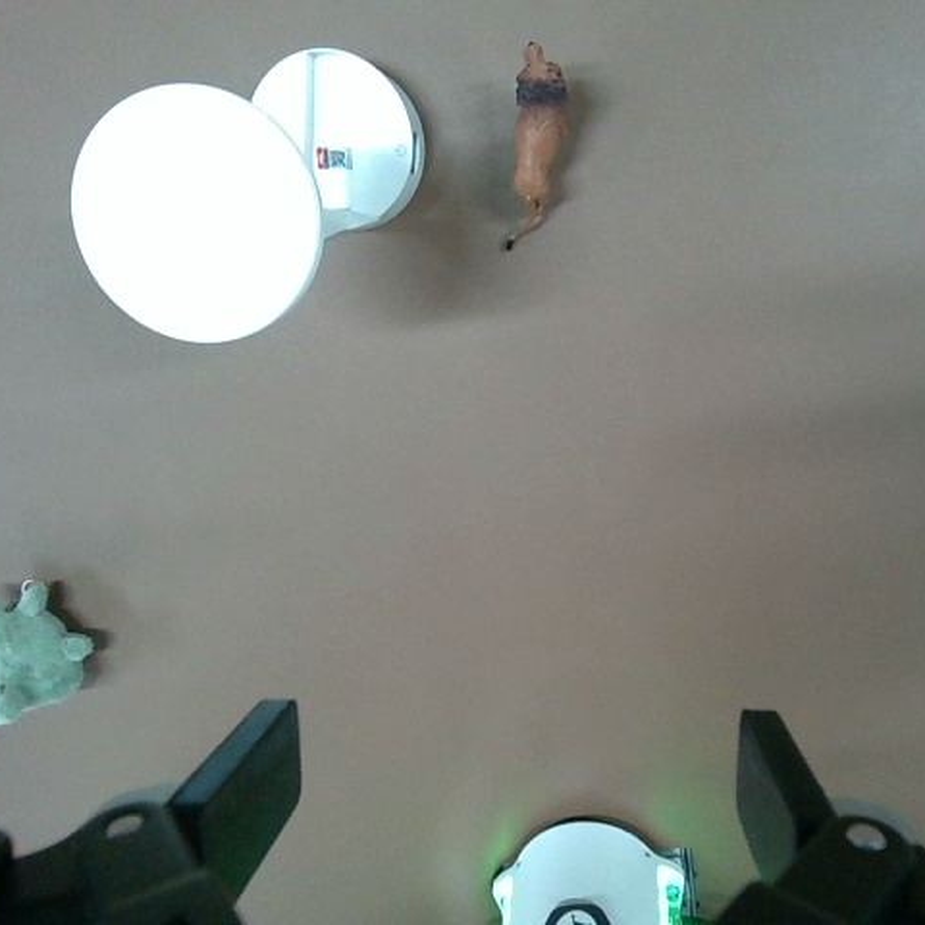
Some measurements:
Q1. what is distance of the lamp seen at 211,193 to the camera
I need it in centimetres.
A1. 35.0

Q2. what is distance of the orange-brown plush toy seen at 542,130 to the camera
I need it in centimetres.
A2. 48.5

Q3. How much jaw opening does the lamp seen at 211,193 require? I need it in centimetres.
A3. 10.3

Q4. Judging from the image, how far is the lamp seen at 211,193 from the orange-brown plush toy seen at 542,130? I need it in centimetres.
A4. 22.3

